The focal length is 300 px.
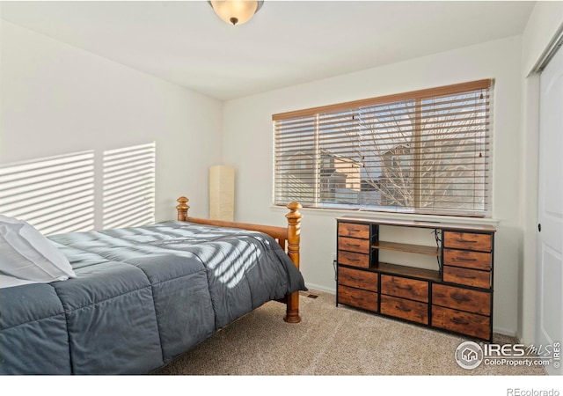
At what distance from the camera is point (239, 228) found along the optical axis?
9.16 feet

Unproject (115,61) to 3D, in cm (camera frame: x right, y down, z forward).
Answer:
(-160, -132, 285)

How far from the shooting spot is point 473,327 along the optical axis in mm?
2244

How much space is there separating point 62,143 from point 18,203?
580mm

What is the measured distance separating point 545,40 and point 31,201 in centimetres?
372

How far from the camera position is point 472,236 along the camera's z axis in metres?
2.27

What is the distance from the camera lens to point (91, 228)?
2732 millimetres

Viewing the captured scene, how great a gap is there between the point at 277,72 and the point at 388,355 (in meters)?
2.74

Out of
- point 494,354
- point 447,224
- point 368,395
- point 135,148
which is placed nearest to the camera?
point 368,395

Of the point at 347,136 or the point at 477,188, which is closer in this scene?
the point at 477,188

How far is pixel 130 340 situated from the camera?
4.29 feet

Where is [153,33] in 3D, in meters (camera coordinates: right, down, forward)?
(-1.01, -1.29, 2.34)

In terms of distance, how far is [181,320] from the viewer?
1.54 metres

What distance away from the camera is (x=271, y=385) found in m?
1.51

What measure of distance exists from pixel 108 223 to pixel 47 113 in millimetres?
1062

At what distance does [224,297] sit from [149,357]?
530 millimetres

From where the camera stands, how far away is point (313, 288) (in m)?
3.41

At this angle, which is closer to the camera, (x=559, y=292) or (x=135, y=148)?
(x=559, y=292)

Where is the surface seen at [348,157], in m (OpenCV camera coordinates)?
(0.73, -0.43, 3.21)

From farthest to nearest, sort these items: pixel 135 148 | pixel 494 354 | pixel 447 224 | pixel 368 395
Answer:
pixel 135 148, pixel 447 224, pixel 494 354, pixel 368 395

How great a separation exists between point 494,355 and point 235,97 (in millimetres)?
3741

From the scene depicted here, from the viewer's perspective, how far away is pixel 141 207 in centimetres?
315

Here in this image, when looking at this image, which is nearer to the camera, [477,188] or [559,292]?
[559,292]
